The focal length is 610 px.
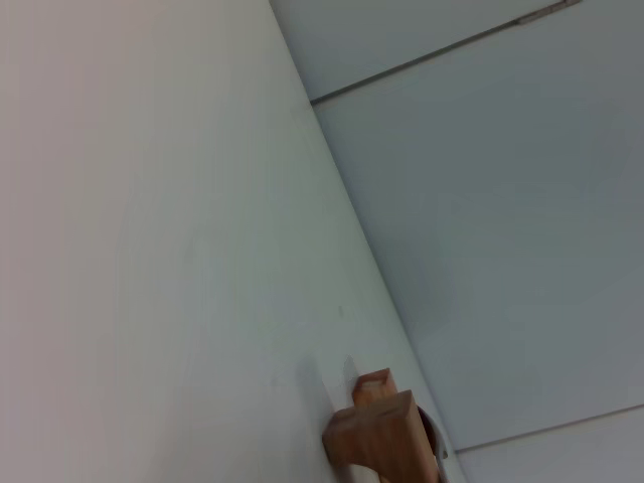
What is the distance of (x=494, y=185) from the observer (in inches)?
20.10

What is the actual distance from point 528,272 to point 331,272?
0.964 ft

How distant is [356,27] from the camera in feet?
1.500

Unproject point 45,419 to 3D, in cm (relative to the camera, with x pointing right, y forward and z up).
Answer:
(-3.5, 8.1, -2.3)

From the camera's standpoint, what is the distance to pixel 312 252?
0.937 ft

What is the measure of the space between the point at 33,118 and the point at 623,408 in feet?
2.138

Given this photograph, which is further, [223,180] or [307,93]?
[307,93]

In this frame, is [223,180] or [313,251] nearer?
[223,180]

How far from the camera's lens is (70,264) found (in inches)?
3.87

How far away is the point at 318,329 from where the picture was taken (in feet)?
0.801

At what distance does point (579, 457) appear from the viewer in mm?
648

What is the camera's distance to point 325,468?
0.624ft

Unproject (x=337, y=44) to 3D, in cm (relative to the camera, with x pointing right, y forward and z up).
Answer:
(1.7, 46.3, 15.0)

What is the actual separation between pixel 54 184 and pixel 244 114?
0.152m

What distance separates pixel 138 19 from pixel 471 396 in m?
0.534

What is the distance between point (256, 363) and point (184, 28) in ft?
0.381

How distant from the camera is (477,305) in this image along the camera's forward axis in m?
0.564

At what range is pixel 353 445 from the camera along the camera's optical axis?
191 mm

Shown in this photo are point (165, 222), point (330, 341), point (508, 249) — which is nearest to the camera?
point (165, 222)

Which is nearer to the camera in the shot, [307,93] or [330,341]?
[330,341]

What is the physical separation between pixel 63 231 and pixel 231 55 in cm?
18.0

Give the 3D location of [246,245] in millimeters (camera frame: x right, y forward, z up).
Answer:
(-22, 190, 0)

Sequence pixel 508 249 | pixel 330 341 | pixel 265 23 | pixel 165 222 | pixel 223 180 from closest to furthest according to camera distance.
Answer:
pixel 165 222 < pixel 223 180 < pixel 330 341 < pixel 265 23 < pixel 508 249
